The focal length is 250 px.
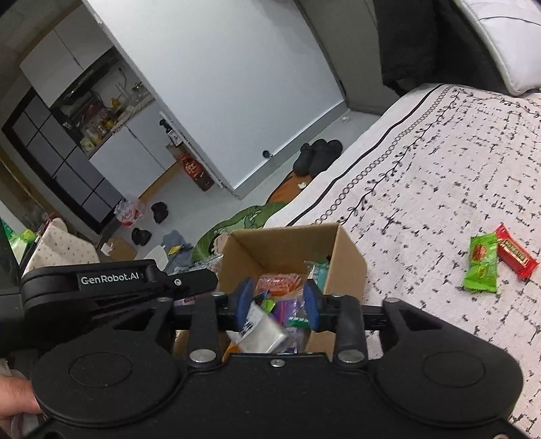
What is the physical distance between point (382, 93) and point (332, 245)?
1.262m

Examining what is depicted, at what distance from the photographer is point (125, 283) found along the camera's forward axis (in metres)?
0.106

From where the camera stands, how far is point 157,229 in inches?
67.55

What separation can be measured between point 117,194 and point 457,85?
114.81 inches

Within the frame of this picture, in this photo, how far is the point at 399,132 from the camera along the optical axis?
384mm

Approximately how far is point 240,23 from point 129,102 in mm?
1597

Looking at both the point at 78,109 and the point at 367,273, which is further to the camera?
the point at 78,109

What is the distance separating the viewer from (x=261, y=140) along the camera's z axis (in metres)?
1.319

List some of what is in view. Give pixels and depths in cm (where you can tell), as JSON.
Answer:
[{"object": "red bar", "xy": [515, 254]}, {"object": "white-wrapped snack", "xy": [264, 332], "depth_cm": 23.9}, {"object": "bed", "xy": [439, 152], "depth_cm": 31.8}, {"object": "green bar", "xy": [481, 263], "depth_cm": 18.7}]

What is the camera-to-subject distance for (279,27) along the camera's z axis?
1058 millimetres

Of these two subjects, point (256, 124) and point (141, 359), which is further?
point (256, 124)

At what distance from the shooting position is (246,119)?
4.021 ft

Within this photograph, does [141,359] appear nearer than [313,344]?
Yes

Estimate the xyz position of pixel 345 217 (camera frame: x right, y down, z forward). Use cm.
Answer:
(9.7, -0.6, 35.4)

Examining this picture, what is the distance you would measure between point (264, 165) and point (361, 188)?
3.453ft

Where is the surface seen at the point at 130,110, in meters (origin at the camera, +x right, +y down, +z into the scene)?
(-1.353, -1.029, 1.871)

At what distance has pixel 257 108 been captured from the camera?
48.27 inches

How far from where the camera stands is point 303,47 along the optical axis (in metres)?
1.172
